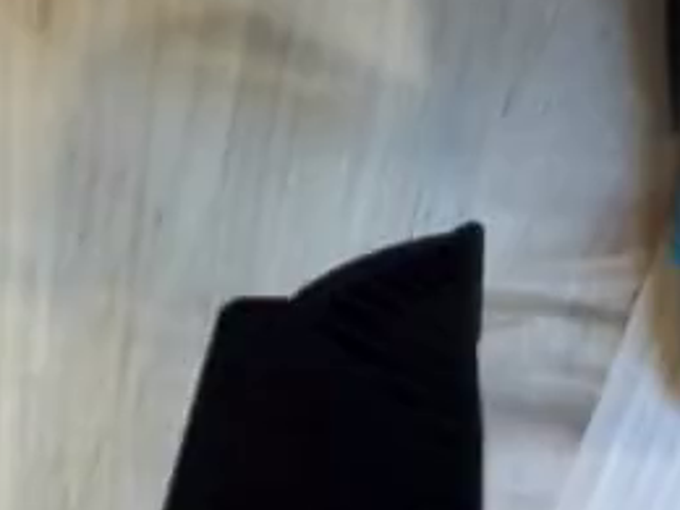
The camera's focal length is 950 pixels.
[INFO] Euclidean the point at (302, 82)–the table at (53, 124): 0.055 metres
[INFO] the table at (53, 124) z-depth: 0.220 metres
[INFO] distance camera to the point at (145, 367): 0.248 metres
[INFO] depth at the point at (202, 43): 0.211 metres
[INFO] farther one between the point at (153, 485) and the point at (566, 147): the point at (153, 485)
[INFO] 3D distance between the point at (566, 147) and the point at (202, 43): 0.085 metres
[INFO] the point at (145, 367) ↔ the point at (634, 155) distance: 0.131 metres
